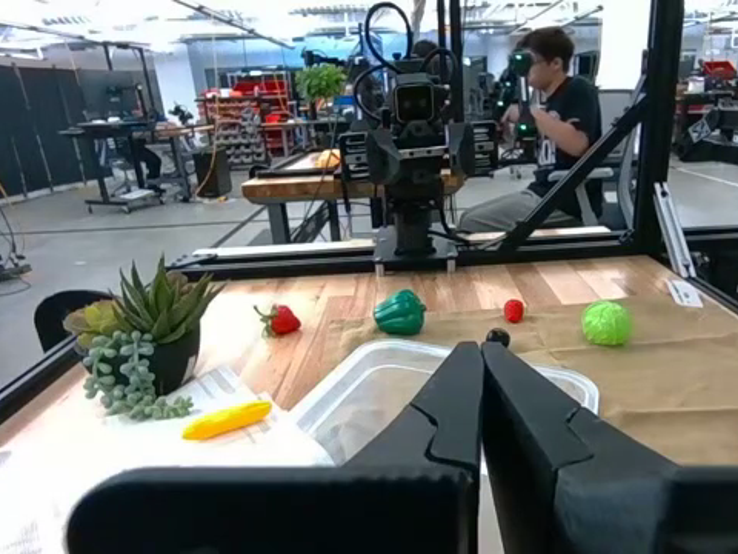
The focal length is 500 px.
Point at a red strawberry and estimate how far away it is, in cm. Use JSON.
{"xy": [515, 307], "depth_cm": 56.6}
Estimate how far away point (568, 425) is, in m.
0.068
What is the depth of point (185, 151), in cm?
494.7
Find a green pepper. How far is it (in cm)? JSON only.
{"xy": [398, 313], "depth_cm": 54.3}
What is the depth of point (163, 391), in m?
0.442
